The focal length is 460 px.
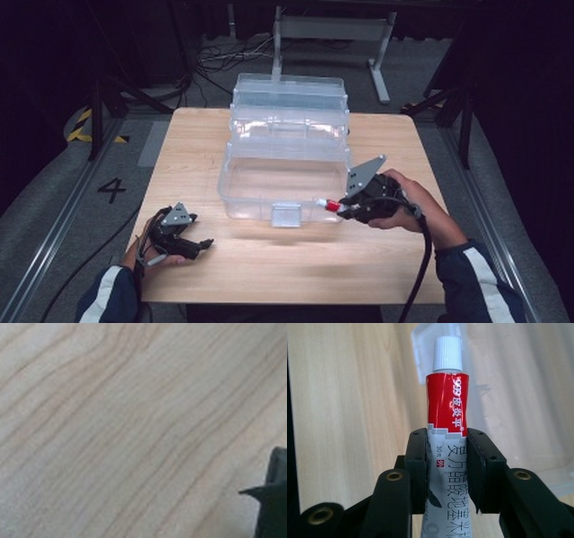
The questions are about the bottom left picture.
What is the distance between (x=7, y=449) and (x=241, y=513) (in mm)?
56

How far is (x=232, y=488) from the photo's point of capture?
4.48 inches

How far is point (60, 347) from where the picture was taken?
0.126 m

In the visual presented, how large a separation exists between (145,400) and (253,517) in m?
0.038

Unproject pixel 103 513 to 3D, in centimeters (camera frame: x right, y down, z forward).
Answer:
(-0.9, 1.9, 10.4)

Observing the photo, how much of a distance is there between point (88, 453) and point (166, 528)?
2.5cm

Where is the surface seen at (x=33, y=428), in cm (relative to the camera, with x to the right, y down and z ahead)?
(-2.7, -0.1, 11.2)

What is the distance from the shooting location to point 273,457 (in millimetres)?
95

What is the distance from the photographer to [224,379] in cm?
13.0

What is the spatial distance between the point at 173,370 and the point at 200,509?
0.128ft

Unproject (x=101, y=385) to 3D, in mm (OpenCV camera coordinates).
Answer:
(-11, -11, 122)

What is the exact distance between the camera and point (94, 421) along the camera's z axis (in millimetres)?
116

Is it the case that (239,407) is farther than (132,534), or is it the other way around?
(239,407)

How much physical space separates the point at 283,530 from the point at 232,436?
0.119ft

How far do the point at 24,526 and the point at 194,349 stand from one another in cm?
6.7

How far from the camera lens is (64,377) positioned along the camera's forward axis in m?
0.121

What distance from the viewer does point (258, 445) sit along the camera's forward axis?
0.398ft

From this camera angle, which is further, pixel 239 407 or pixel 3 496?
pixel 239 407

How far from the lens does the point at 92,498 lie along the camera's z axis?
10.5 cm

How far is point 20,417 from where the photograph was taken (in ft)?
0.369
